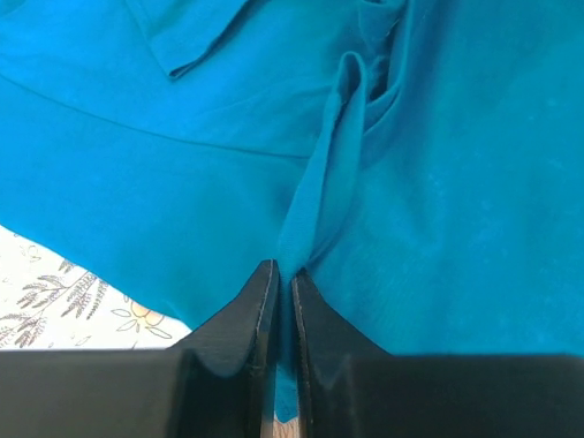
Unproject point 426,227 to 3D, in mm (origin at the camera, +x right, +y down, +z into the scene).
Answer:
(48, 3, 162)

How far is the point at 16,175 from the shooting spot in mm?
225

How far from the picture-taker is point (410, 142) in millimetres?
169

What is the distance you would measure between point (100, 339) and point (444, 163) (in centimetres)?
16.7

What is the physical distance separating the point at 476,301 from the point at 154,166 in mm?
146

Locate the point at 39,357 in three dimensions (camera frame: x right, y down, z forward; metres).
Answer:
(-0.019, 0.010, 0.033)

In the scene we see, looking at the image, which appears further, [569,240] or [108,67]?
[108,67]

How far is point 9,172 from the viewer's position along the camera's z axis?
0.23 meters

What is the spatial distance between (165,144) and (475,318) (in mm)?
149

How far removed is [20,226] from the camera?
0.22 meters

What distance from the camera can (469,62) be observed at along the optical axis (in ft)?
0.56

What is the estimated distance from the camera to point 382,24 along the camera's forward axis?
0.18 meters

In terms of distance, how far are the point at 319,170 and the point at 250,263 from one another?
4.9 cm

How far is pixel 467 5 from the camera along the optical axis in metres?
0.17

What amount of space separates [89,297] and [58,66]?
12.2 centimetres

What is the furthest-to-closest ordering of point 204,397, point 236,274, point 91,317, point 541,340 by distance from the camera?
point 91,317
point 236,274
point 541,340
point 204,397

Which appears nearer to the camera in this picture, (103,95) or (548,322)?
(548,322)

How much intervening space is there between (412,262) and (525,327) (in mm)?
44

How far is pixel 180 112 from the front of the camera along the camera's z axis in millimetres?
207

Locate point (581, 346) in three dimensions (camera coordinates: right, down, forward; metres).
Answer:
(0.096, 0.042, 0.150)

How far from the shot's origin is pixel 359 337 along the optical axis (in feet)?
0.28

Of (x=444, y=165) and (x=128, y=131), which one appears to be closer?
(x=444, y=165)

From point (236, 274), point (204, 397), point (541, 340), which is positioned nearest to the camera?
point (204, 397)
